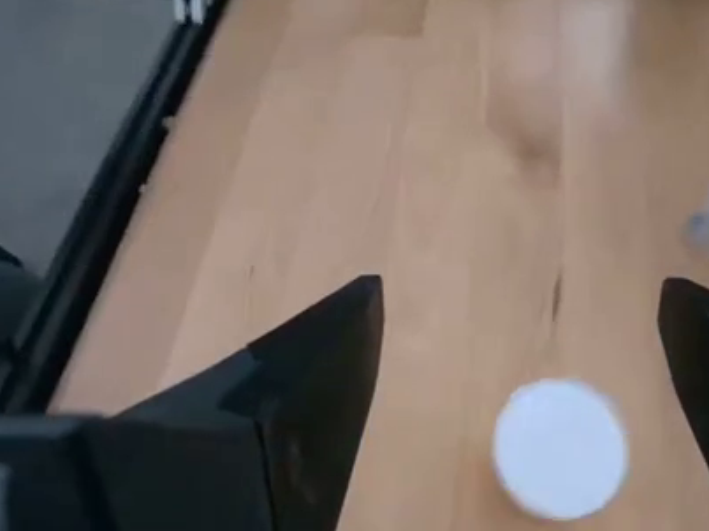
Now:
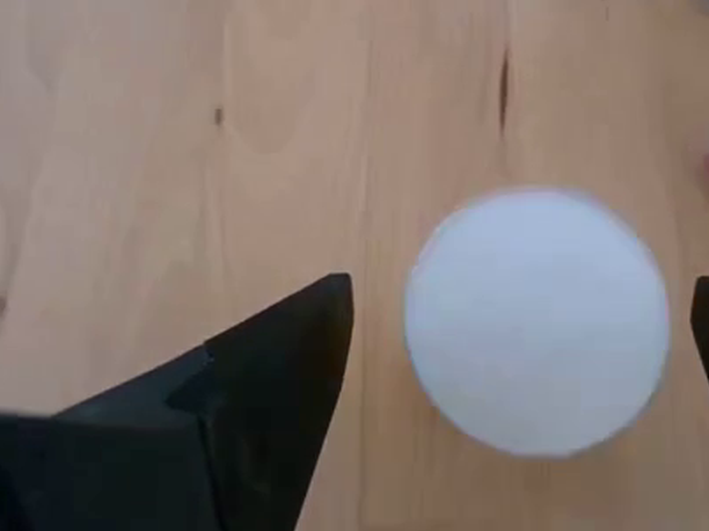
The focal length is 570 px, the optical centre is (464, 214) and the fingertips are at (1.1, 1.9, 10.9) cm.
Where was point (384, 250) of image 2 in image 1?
[476, 405]
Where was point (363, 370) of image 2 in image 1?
[461, 473]
